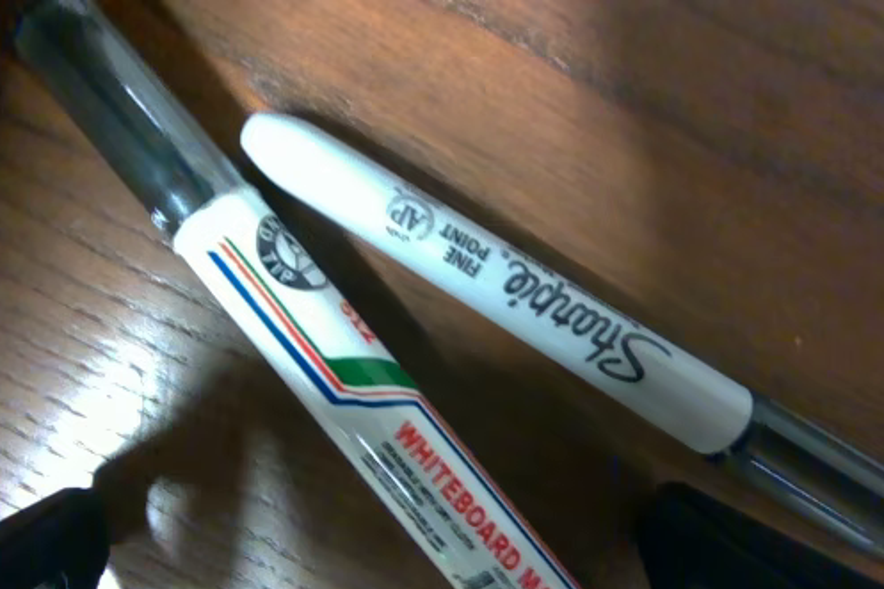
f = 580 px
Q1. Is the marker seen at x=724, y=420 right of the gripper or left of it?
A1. right

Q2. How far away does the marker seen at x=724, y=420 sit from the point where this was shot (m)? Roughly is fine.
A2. 0.09

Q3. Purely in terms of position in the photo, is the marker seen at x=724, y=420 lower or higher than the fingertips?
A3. higher

